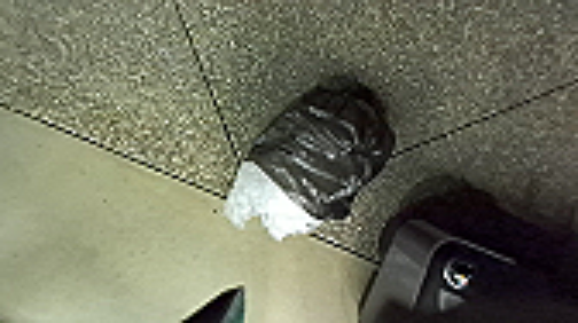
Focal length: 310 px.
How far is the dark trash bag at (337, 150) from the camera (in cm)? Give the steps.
True span ≈ 23.5 cm
Endpoints: (290, 107), (369, 180)
Span in pixels = √((369 - 290)² + (180 - 107)²) = 108 px
Depth = focal length · true span / span in pixels = 310 · 23.5 / 108 = 67.5 cm
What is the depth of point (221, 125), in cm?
87.7
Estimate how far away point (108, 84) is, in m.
0.870
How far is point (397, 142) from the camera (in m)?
0.861
